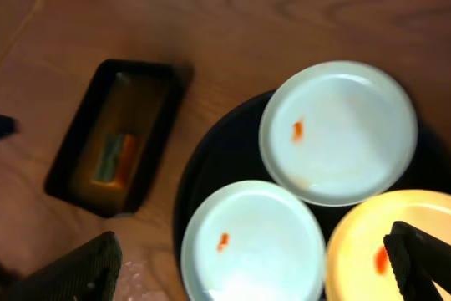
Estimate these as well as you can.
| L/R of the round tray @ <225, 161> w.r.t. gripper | left |
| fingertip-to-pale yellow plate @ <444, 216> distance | 28.2 cm |
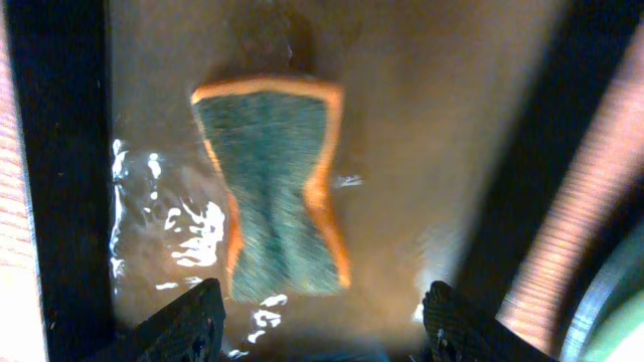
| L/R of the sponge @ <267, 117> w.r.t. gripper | left |
